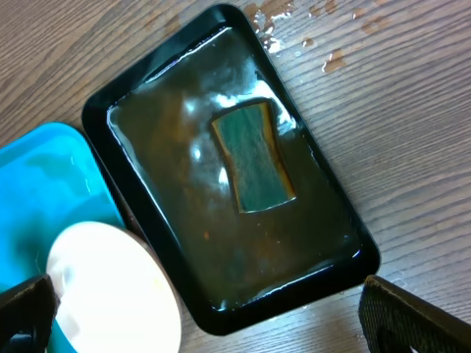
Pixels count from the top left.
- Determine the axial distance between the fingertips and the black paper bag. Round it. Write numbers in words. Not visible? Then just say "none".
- none
- gripper has to go left to reach the sponge located at column 253, row 155? Reply YES or NO. Not visible? Then just say "none".
- NO.
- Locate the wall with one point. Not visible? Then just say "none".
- none
